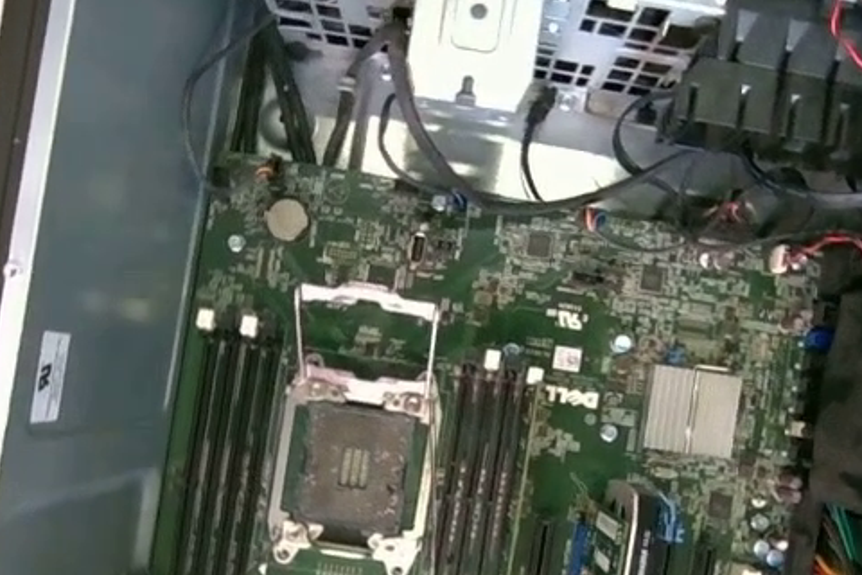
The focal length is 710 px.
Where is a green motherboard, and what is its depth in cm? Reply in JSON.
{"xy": [435, 390], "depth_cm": 34.9}
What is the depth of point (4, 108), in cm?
19.4
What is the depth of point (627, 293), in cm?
35.5
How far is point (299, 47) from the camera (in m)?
0.360
